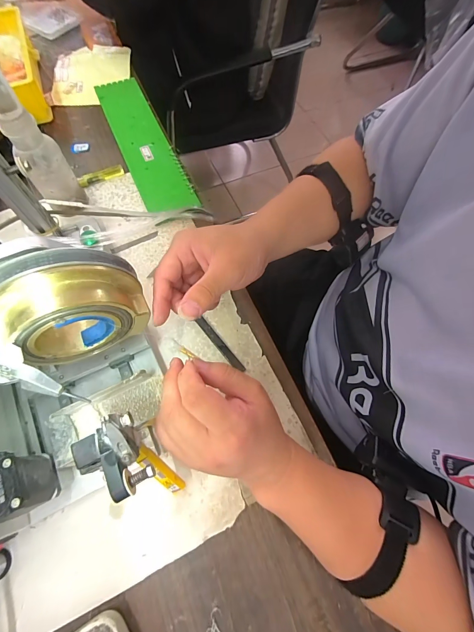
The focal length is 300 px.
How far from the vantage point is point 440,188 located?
0.873ft

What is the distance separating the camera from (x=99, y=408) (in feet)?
1.09

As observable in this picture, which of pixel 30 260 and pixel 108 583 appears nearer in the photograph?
pixel 30 260

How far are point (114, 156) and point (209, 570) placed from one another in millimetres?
596

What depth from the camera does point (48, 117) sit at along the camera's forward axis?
535mm

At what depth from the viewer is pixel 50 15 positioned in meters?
0.63

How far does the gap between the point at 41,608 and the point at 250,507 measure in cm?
21.7

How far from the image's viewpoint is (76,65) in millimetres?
573

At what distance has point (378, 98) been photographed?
1702mm

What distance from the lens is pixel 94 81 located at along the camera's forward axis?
57.6cm

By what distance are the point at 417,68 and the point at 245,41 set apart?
1.13m

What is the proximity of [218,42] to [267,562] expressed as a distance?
3.332 ft

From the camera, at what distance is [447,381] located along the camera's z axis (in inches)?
10.20

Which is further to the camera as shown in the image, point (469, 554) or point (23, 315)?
point (469, 554)

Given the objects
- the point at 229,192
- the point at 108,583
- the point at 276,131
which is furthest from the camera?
the point at 229,192

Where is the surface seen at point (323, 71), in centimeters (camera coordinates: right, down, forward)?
(46.7, -132.0, 161.0)

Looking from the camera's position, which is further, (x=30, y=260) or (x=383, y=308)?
(x=383, y=308)

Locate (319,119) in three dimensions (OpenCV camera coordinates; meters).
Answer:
(0.446, -1.070, 1.622)

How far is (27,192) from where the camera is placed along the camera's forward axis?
1.097 feet

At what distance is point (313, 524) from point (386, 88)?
2204mm

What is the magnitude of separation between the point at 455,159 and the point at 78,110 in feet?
2.04

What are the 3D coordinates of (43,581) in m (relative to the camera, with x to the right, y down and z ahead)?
(-0.190, 0.260, 0.290)

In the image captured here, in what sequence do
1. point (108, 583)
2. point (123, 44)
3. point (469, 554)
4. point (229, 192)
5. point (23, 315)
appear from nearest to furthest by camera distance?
1. point (23, 315)
2. point (469, 554)
3. point (108, 583)
4. point (123, 44)
5. point (229, 192)
